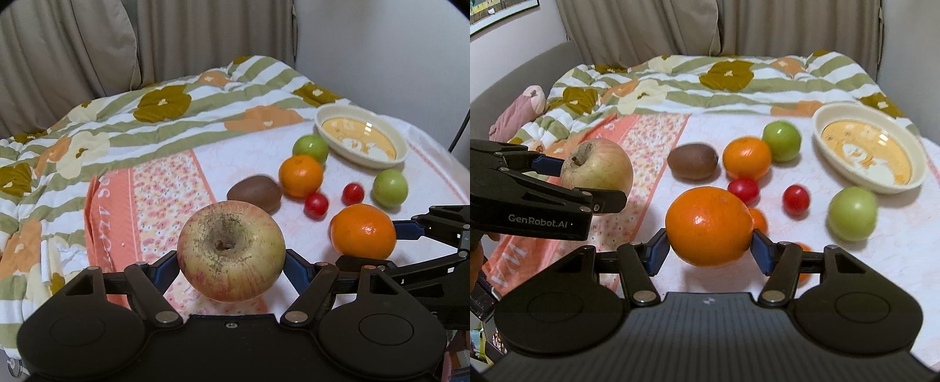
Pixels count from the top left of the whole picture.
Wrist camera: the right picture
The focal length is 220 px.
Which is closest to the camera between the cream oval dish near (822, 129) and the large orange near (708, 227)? The large orange is the nearer one.
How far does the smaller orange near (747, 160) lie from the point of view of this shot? Close to 239 mm.
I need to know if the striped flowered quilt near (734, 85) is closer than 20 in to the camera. no
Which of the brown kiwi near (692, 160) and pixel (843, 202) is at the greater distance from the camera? The brown kiwi near (692, 160) is deeper.
